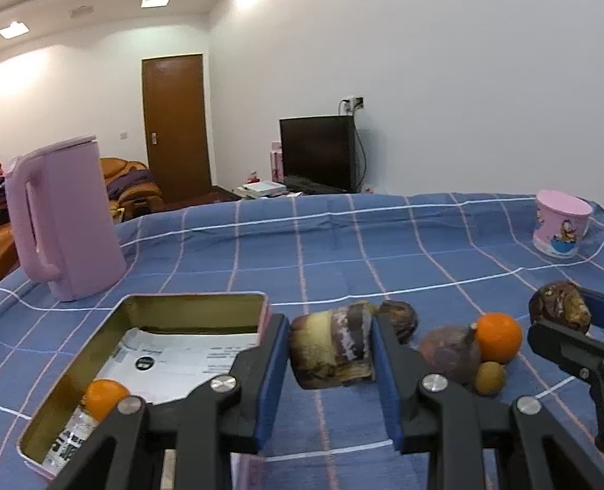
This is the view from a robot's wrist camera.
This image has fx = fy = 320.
Where along the depth axis is the purple-brown fruit at <450, 353>, counting from the camera? -> It's 189 millimetres away.
the depth at the open pink tin at <193, 300>? -> Close to 275 millimetres.
Pick the nearer of the spot at <347, 480> and the orange at <105, 400>. -> The spot at <347, 480>, I think.
If I drew a straight line from the purple-brown fruit at <450, 353> to the spot at <347, 480>, how long would it be? -> It's about 108 millimetres.
How far back from the lens is the spot at <403, 352>? -> 91 millimetres from the camera.
Who is nearer to the camera, the spot at <278, 12> or the spot at <356, 139>? -> The spot at <356, 139>, I think.
Camera distance of the spot at <266, 175>? -> The depth is 2931 millimetres.
Range to the spot at <294, 112>? -> I'd say 2264 millimetres.
